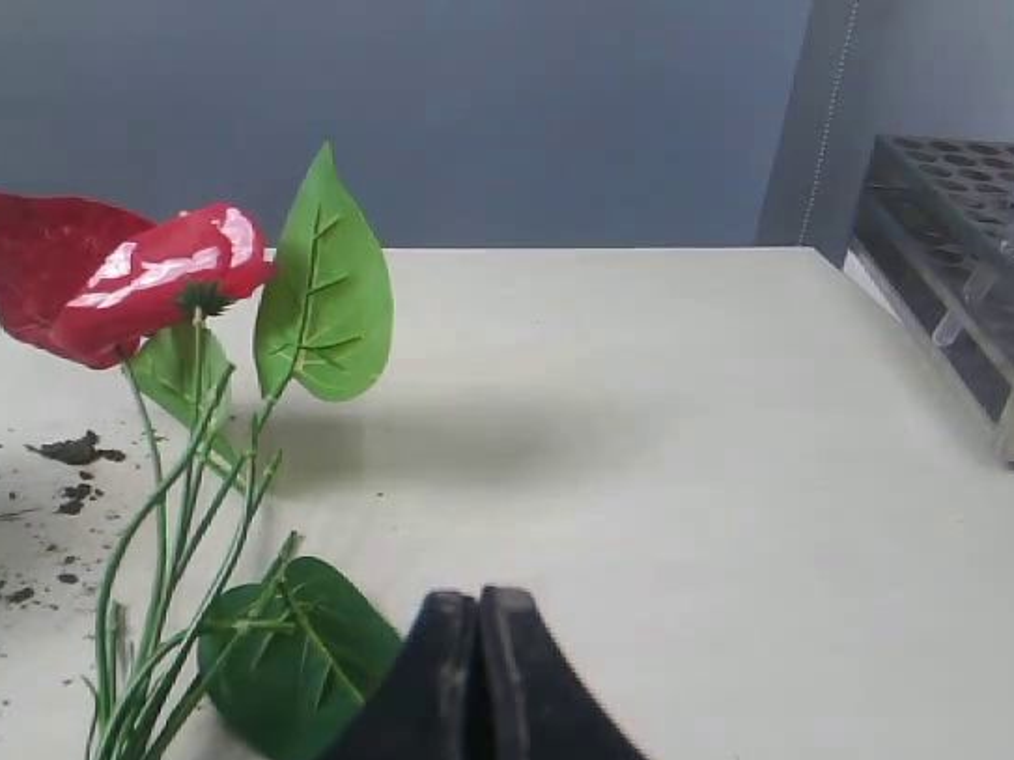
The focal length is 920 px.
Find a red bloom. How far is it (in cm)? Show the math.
Pixel: (84, 279)
Edge pixels: (111, 364), (121, 209)
Apparent size = √((121 - 111)² + (364 - 209)²) = 155 px
Real size ≈ 7.9 cm
Depth = focal length × real size / apparent size = 920 × 7.9 / 155 = 46.9 cm
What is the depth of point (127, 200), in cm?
93.5
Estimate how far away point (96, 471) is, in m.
0.463
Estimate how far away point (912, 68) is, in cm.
96.2
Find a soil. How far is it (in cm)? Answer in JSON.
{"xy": [77, 452], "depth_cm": 47.4}
